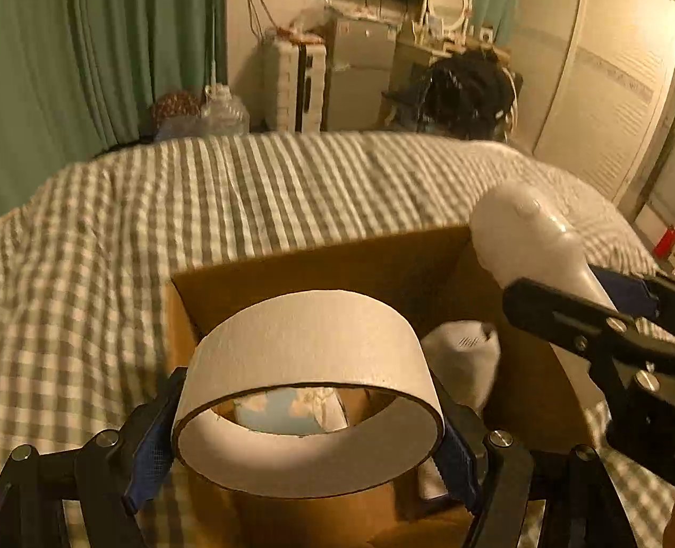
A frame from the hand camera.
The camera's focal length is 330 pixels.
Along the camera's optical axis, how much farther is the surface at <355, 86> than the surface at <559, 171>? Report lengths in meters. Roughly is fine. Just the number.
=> 1.1
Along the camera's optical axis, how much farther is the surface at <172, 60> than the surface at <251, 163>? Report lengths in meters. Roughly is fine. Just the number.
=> 1.2
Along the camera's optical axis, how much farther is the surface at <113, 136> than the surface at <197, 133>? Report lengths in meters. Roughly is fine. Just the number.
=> 0.2
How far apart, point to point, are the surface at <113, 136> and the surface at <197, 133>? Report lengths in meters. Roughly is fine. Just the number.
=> 0.8
